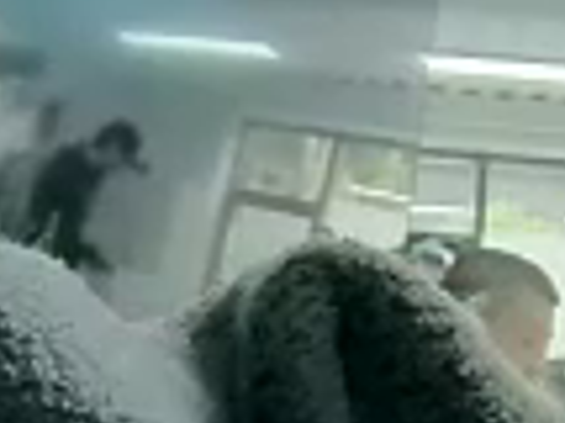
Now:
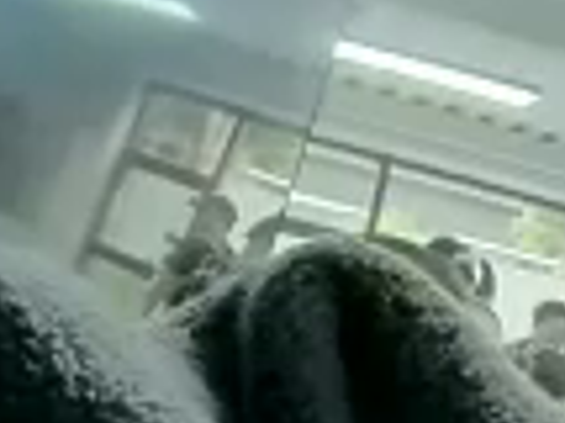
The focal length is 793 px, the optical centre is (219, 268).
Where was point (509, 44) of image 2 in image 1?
out of view
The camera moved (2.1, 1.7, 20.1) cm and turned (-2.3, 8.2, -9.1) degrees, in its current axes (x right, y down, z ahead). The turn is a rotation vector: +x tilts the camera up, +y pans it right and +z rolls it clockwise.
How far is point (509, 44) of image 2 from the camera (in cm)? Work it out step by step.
Match in image 1: out of view, so can't triangulate
Depth by eye ~ 373.1 cm
